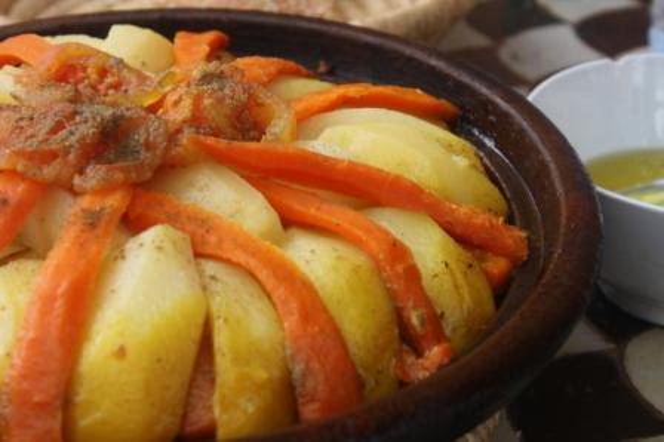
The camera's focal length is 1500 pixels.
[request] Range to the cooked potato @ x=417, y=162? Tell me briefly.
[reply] Roughly 542 millimetres from the viewpoint.
